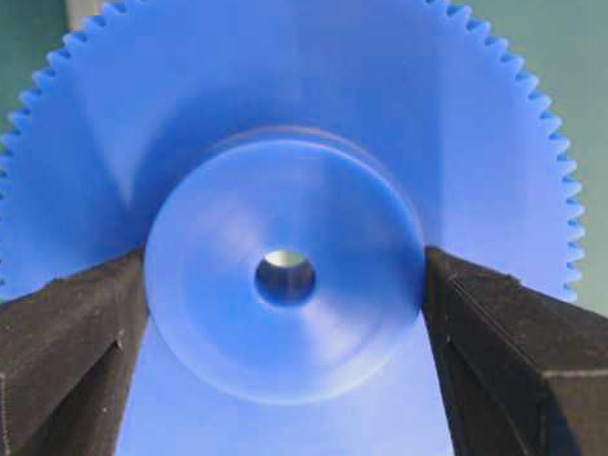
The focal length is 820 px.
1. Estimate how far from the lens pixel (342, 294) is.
16.2 centimetres
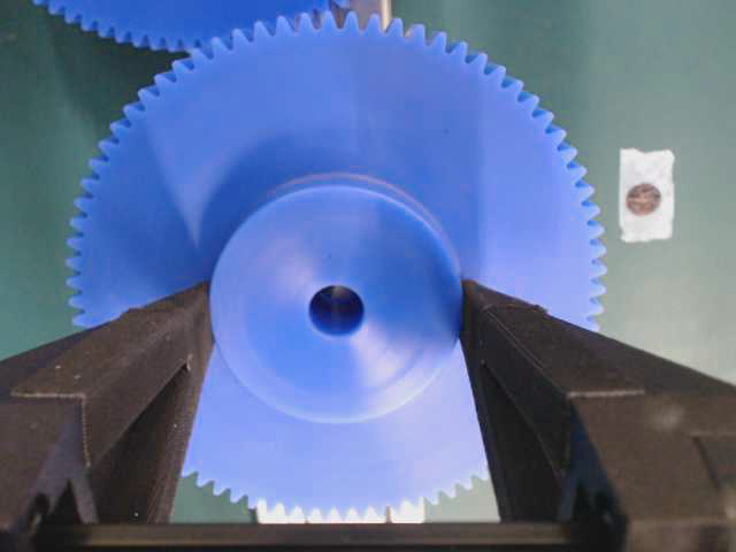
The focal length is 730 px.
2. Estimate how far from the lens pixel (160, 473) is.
12.8 centimetres
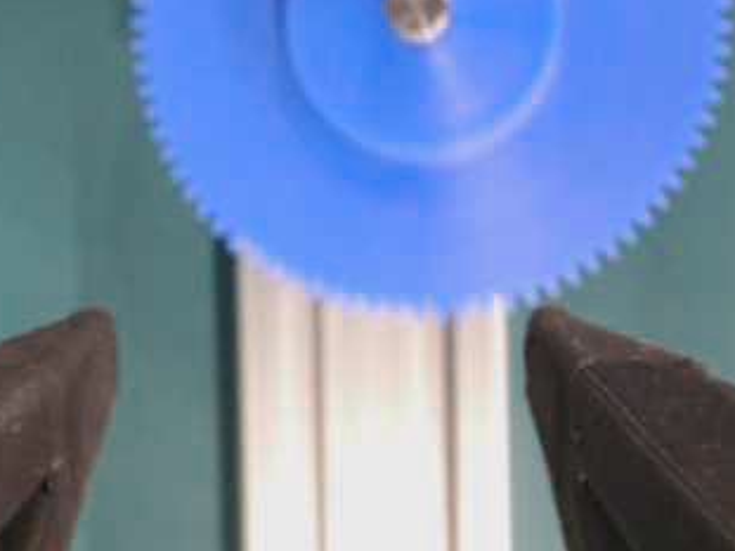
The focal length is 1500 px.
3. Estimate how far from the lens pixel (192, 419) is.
35.7 centimetres
